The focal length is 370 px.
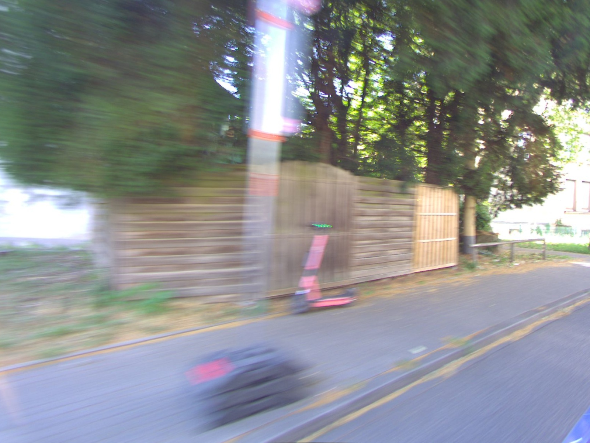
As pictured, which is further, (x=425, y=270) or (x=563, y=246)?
(x=563, y=246)

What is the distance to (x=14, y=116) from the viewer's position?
3399 millimetres

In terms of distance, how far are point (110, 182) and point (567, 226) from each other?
32670 millimetres

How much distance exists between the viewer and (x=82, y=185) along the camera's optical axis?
11.9 ft

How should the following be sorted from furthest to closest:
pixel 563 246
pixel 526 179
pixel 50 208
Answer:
pixel 563 246
pixel 526 179
pixel 50 208

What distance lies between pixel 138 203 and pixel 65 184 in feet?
3.84

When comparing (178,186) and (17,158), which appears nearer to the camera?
(17,158)

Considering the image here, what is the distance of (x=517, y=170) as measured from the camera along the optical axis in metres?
10.0

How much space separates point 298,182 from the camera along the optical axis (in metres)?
5.48

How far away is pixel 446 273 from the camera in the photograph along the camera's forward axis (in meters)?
7.90

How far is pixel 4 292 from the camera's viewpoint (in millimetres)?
5169

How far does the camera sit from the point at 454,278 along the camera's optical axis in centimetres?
760

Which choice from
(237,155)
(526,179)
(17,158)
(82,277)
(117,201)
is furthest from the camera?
(526,179)

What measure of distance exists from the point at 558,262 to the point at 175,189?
1100 cm

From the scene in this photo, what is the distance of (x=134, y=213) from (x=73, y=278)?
2153 mm

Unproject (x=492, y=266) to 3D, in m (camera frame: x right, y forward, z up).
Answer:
(5.04, 9.12, -1.10)

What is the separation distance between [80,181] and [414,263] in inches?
234

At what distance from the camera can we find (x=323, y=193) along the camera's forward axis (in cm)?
573

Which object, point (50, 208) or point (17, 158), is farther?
point (50, 208)

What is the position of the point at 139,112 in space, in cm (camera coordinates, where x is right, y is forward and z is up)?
(-156, 375, 106)

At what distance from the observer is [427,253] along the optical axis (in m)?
7.66

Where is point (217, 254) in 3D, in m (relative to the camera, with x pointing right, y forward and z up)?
(-1.03, 4.97, -0.43)

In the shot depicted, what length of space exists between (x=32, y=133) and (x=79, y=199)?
69 centimetres
